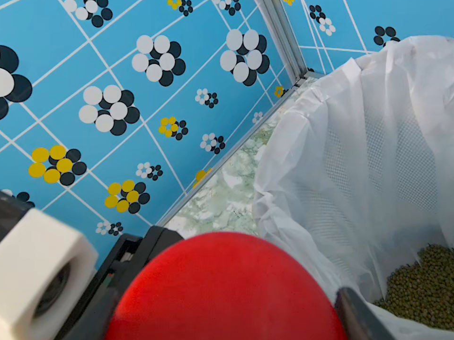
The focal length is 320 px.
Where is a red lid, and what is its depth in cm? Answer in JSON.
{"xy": [227, 336], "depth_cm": 7.6}
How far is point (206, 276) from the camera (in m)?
0.084
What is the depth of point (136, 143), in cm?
69.3
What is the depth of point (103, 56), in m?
0.609
